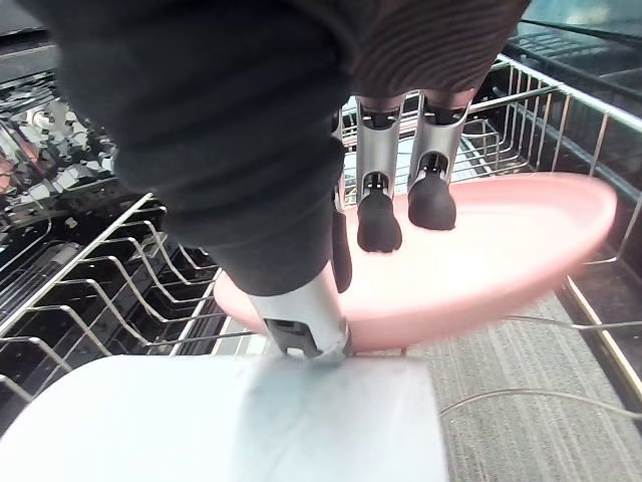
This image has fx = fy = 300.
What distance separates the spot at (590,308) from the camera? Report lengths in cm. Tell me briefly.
Looks like 21.1 cm.

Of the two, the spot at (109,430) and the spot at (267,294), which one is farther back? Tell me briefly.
The spot at (109,430) is the more distant one.

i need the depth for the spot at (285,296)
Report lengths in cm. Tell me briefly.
The spot at (285,296) sits about 8.0 cm away.

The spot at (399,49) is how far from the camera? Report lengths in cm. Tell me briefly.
7.8 cm, roughly.

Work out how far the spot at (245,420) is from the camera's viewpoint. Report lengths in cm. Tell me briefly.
Roughly 9.3 cm.

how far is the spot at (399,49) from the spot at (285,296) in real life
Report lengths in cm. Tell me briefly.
7.1 cm

